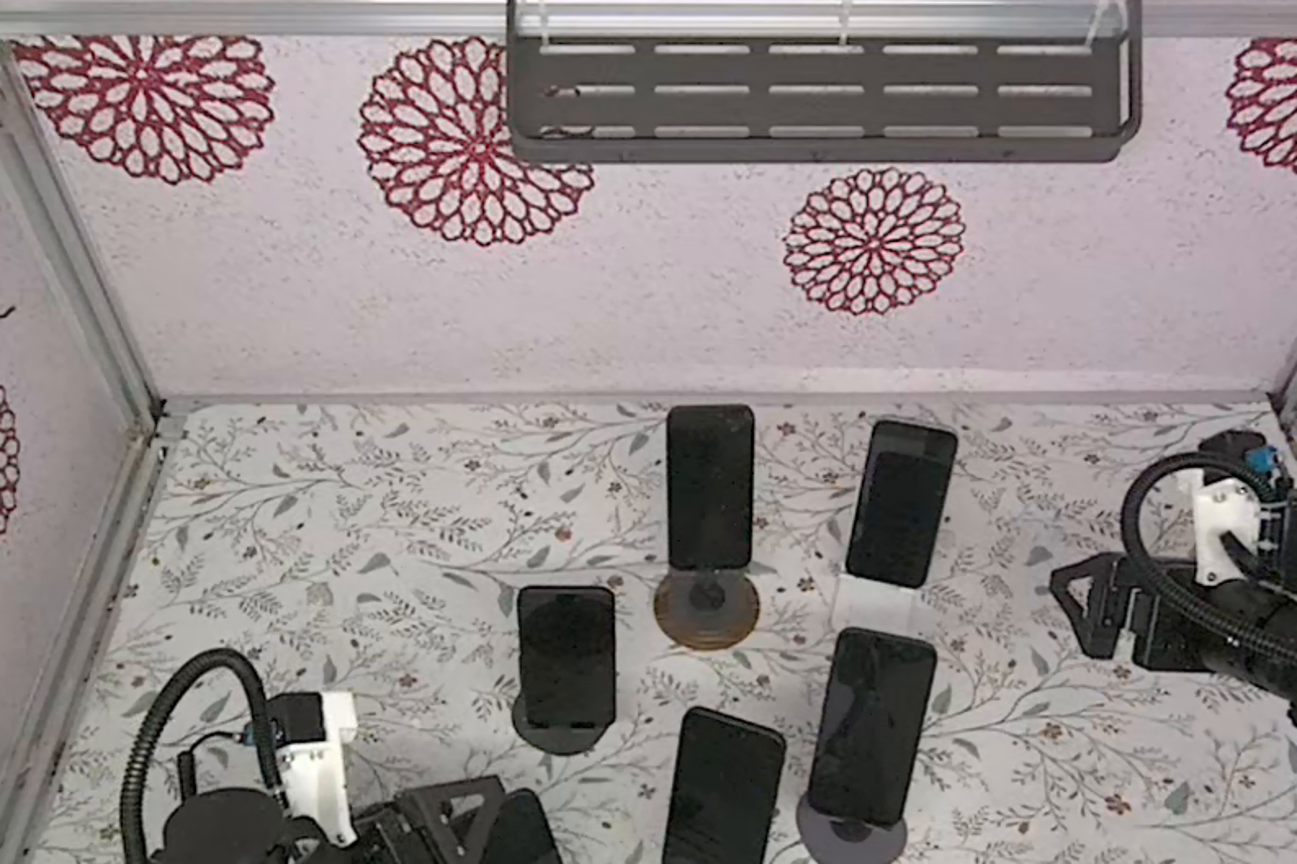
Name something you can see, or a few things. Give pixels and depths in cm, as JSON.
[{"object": "dark left phone stand", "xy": [548, 722], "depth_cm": 96.1}, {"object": "back wooden base stand", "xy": [700, 609], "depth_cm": 107.4}, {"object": "back left black phone", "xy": [709, 445], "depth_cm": 96.4}, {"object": "grey round right stand", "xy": [843, 843], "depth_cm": 93.7}]
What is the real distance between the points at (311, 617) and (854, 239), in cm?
60.8
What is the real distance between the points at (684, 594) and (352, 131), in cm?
49.4
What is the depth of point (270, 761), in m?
0.679
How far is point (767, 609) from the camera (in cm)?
108.0
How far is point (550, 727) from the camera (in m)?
0.963
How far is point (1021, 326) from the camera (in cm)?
123.1
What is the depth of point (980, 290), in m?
1.195
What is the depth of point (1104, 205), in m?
1.120
